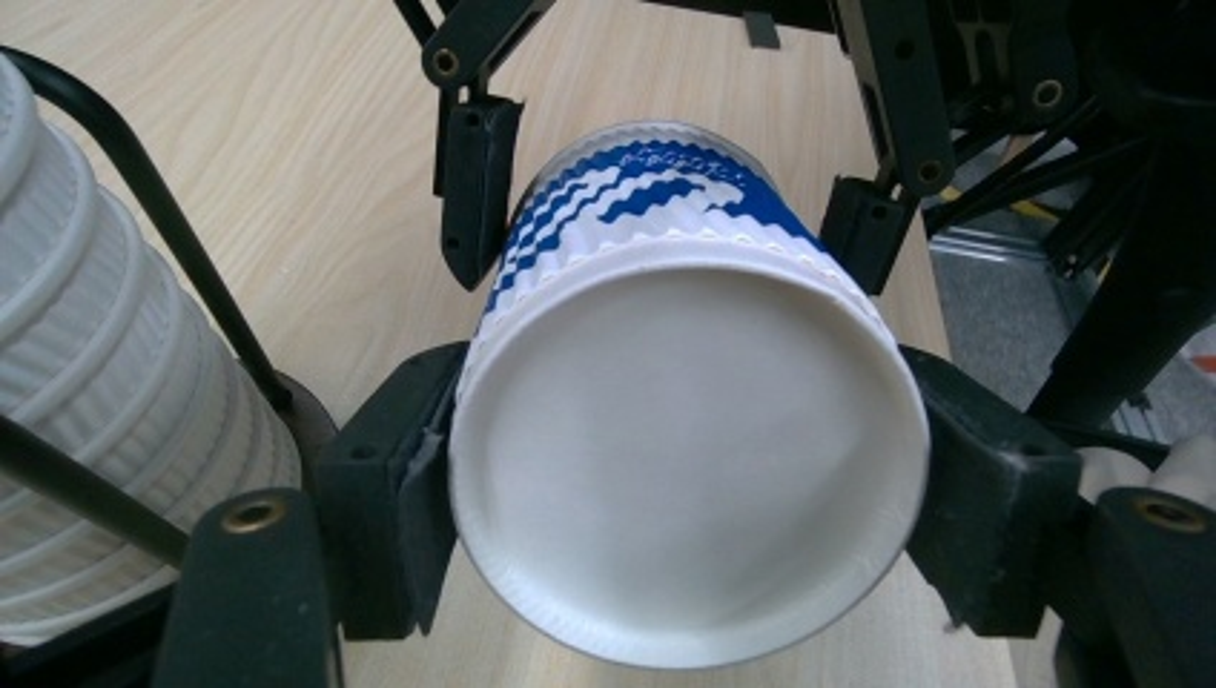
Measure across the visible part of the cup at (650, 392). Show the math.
Real size ≈ 5.7 cm
Edge pixels: (478, 334), (920, 485)
Size in pixels = √((920 − 478)² + (485 − 334)²) = 467 px
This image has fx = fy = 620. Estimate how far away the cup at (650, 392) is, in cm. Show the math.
Distance from the camera = focal length × real size ÷ size in pixels = 620 × 5.7 ÷ 467 = 7.6 cm
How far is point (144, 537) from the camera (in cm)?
11.8
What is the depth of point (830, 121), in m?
0.36
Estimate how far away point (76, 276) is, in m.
0.10
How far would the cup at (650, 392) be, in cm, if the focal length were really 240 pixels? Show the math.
Distance from the camera = focal length × real size ÷ size in pixels = 240 × 5.7 ÷ 467 = 2.9 cm
